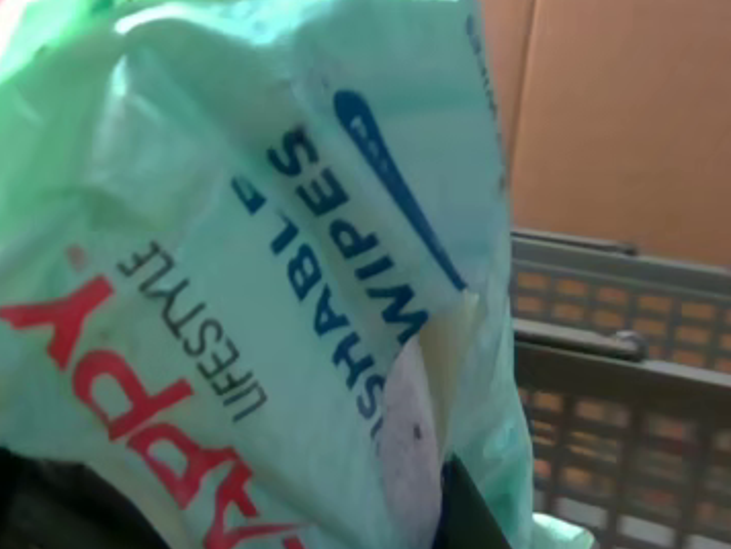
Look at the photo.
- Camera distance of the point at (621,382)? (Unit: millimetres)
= 359
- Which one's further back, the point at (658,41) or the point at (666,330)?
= point at (658,41)
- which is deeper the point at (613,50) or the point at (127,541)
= point at (613,50)
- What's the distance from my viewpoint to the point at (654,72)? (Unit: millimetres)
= 687
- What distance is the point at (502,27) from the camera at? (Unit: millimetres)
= 733
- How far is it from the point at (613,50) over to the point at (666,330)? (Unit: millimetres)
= 304
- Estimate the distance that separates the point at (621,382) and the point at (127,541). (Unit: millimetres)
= 255
